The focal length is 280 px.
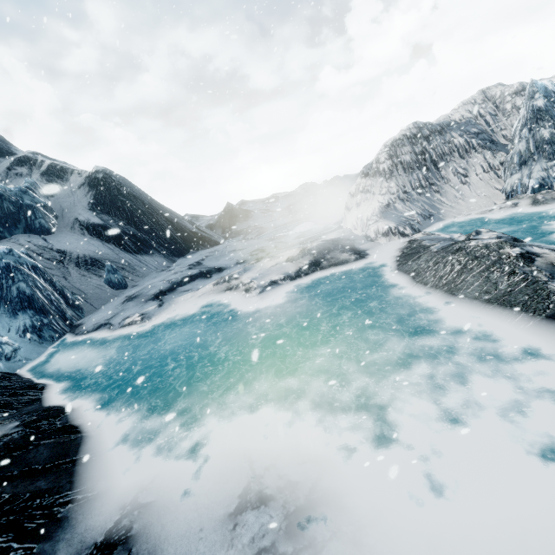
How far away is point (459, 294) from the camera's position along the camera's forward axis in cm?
709

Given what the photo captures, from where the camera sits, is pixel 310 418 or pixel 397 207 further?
pixel 397 207

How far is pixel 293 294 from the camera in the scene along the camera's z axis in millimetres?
10922

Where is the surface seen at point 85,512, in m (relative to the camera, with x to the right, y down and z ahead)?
(-3.07, 3.76, 4.43)

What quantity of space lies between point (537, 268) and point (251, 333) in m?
7.72

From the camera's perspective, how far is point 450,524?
126 inches

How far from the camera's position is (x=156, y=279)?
63.9 feet

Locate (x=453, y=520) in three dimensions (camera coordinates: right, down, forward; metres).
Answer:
(2.05, 2.83, 3.22)

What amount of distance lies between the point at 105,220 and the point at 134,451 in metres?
23.8

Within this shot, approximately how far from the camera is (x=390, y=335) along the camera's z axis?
6.88 meters

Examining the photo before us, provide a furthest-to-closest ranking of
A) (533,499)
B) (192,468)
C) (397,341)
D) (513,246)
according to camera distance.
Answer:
1. (513,246)
2. (397,341)
3. (192,468)
4. (533,499)

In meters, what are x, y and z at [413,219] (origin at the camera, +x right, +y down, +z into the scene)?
(6.80, -2.89, 13.91)

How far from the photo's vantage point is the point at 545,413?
4047mm

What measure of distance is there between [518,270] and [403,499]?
5953mm

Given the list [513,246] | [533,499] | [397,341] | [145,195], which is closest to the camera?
[533,499]

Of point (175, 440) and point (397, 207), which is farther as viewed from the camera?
point (397, 207)

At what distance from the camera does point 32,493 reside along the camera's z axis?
15.7 feet

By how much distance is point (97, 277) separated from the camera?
64.5 ft

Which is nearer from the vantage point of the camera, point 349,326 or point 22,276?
point 349,326

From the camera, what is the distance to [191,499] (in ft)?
13.8

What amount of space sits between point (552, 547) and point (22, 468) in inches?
322

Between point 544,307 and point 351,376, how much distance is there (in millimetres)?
4115

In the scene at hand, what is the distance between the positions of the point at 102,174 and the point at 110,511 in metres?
29.6
